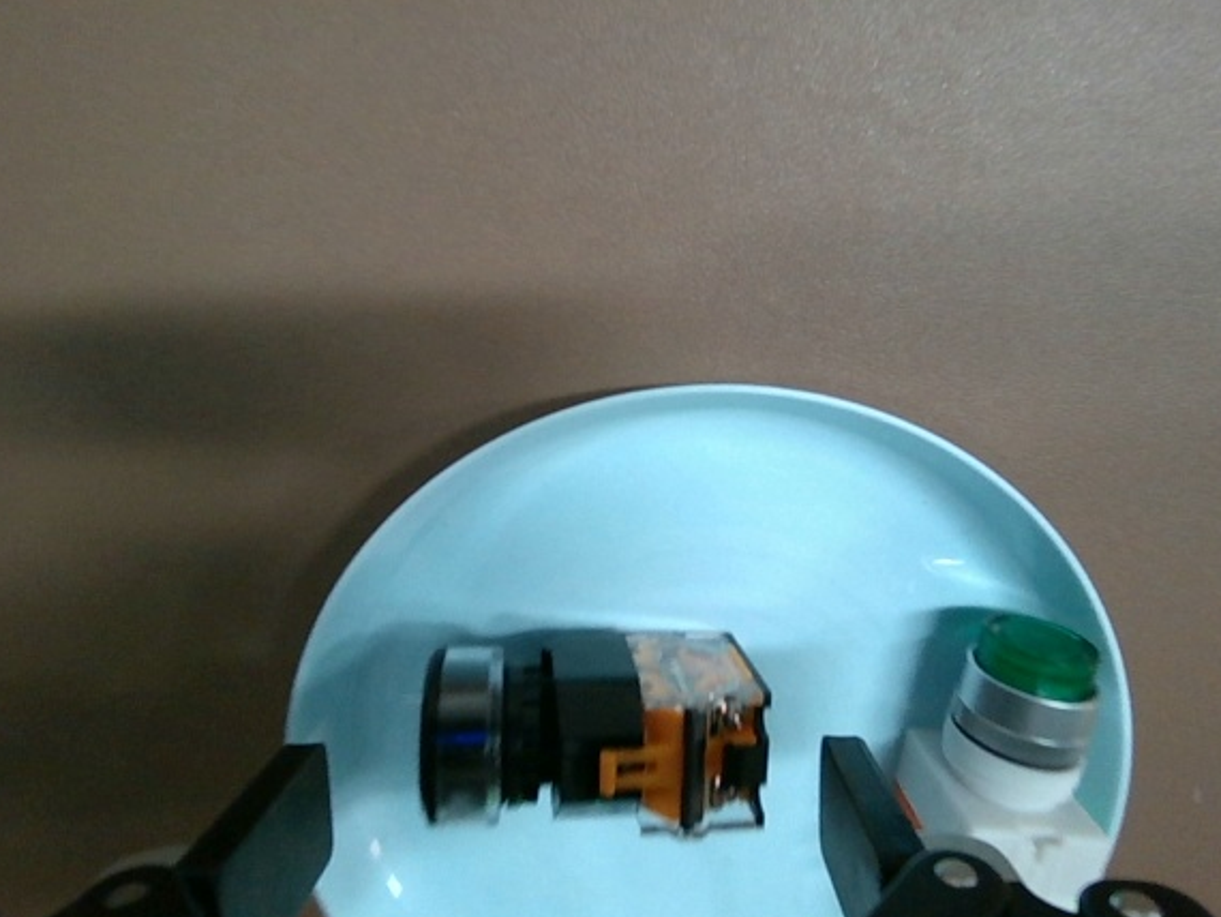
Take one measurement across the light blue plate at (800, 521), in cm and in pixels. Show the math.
Physical span ≈ 17.3 cm
Edge pixels: (300, 667), (1121, 667)
Span in the image = 1121 − 300 = 821 px
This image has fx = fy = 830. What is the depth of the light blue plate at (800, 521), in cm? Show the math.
Depth = focal length × physical span / span in the image = 830 × 17.3 / 821 = 17.5 cm
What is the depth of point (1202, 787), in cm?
20.4
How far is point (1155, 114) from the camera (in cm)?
16.4
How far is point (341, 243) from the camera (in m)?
0.168
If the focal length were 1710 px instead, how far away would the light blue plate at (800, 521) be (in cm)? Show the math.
Depth = focal length × physical span / span in the image = 1710 × 17.3 / 821 = 36.0 cm
